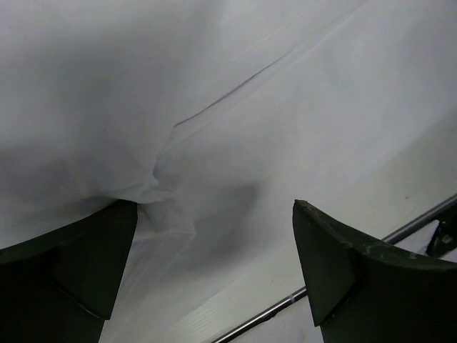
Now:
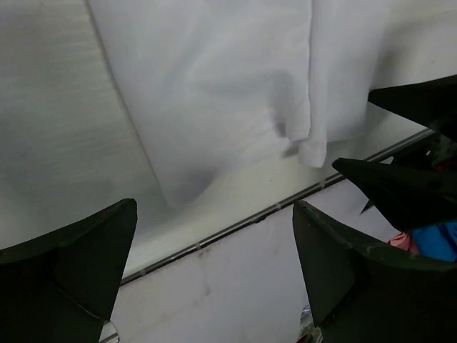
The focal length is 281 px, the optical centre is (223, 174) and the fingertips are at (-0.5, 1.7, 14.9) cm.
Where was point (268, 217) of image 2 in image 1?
[279, 313]
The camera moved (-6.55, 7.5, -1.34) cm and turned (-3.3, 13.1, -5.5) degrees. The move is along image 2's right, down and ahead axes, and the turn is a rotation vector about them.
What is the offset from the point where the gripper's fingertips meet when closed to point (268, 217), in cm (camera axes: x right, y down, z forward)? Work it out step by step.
Same point in image 1: (279, 313)
Lens distortion: small
Without the rotation = (279, 313) rotated by (3.3, -13.1, 5.5) degrees = (201, 293)
Parallax in y = 293 - 217 = 76 px
Pixels from centre = 293 - 174 = 119 px
Depth = (focal length × move down - pixels from centre × move ahead) / parallax = (281 × 7.5 - 119 × (-1.34)) / 76 = (2107.5 - (-159.46)) / 76 = 2266.96 / 76 = 29.8 cm
Right of the camera = (x - centre x) × depth / focal length = (268 - 223) × 29.8 / 281 = 4.8 cm
Down from the camera = (y - centre y) × depth / focal length = (217 - 174) × 29.8 / 281 = 4.6 cm
Offset = (right, down, depth) - fingertips = (4.8, 4.6, 29.8) - (-0.5, 1.7, 14.9) = (5.3, 2.9, 14.9) cm
Would closing now pinch that exact spot? no
